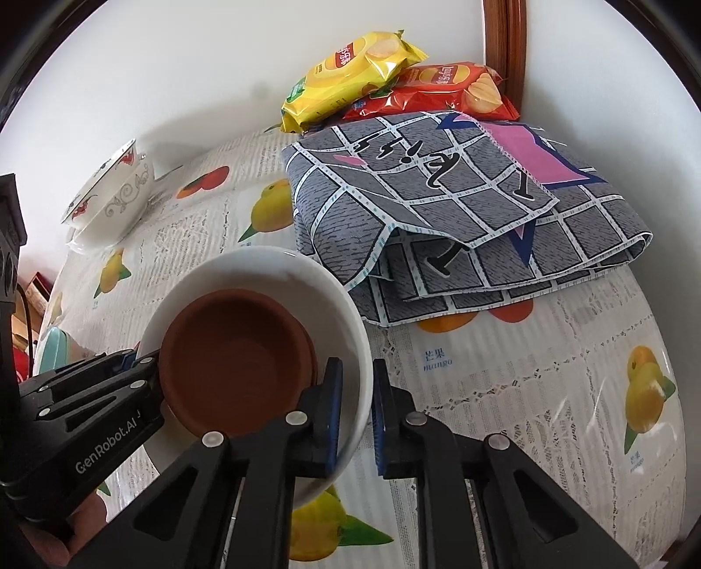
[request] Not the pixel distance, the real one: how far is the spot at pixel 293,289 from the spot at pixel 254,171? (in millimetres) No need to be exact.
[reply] 229 millimeters.
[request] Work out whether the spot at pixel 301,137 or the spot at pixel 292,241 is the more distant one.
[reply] The spot at pixel 301,137.
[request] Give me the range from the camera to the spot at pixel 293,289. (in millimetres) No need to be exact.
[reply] 126 millimeters.
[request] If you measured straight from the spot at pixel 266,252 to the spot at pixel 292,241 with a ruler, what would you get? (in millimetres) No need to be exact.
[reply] 88 millimeters.
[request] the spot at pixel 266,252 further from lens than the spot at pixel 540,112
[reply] No.
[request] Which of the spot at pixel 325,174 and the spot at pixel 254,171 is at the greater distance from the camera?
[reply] The spot at pixel 254,171.
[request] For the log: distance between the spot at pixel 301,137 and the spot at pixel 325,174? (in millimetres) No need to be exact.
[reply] 203 millimeters.
